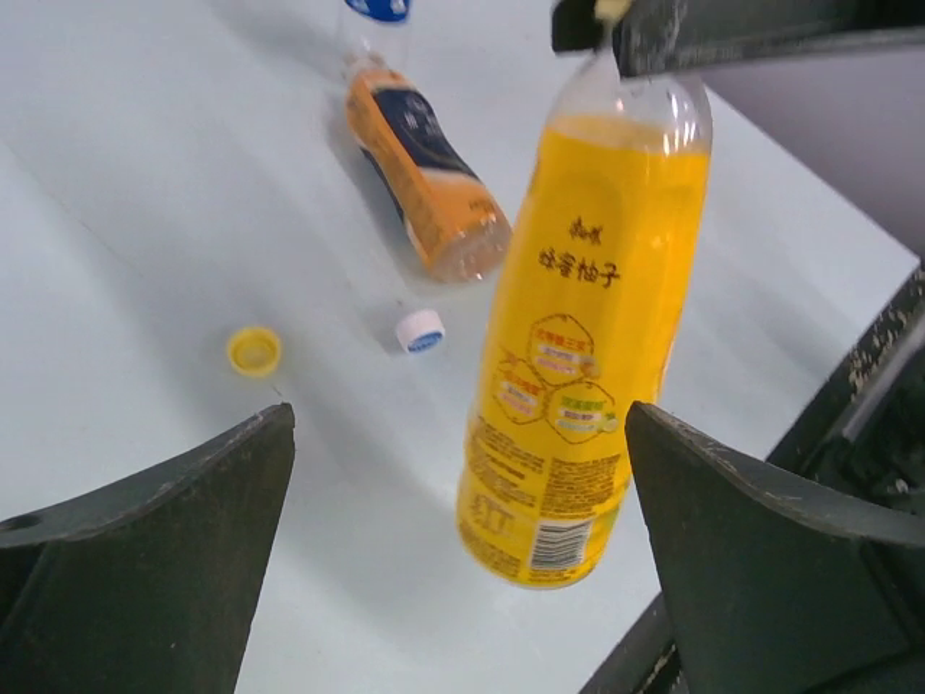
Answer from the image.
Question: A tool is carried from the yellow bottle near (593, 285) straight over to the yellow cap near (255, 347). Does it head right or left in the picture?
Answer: left

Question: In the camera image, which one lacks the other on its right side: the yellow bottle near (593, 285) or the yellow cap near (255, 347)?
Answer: the yellow bottle

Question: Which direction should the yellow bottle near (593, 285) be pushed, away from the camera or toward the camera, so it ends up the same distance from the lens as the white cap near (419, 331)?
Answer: away from the camera

